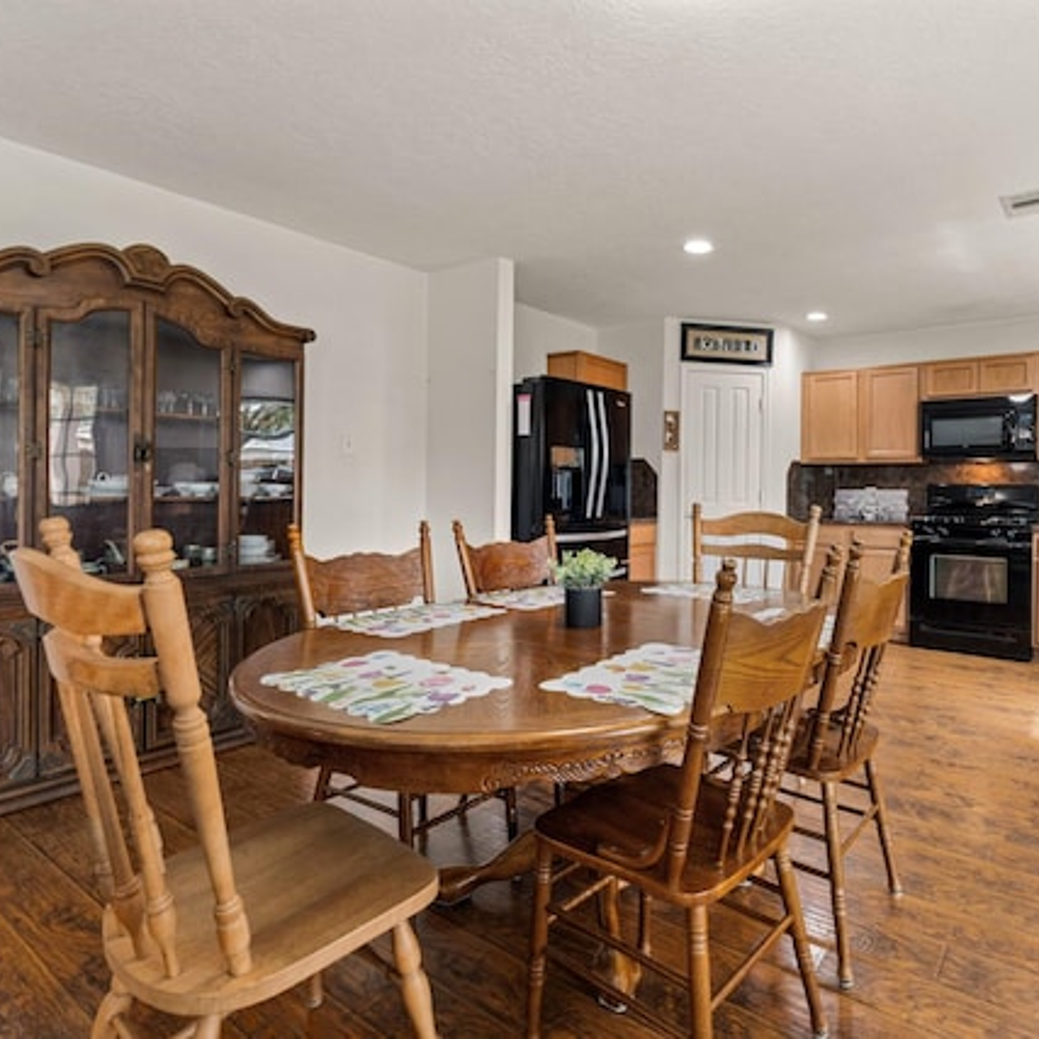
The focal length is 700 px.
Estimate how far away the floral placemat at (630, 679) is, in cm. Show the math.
Opposite edges: (541, 682), (687, 711)
True size ≈ 30.6 cm
Size in the image = sqrt((687 - 541)^2 + (711 - 682)^2) = 149 px
Distance = focal length * true size / size in the image = 700 * 30.6 / 149 = 143.8 cm
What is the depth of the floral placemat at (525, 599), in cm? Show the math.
Opposite edges: (477, 602), (564, 593)
True size ≈ 30.0 cm
Size in the image = sqrt((564 - 477)^2 + (602 - 593)^2) = 87 px
Distance = focal length * true size / size in the image = 700 * 30.0 / 87 = 241.4 cm
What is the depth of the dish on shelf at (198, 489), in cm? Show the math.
Opposite edges: (172, 489), (219, 489)
True size ≈ 20.7 cm
Size in the image = 219 - 172 = 47 px
Distance = focal length * true size / size in the image = 700 * 20.7 / 47 = 308.3 cm
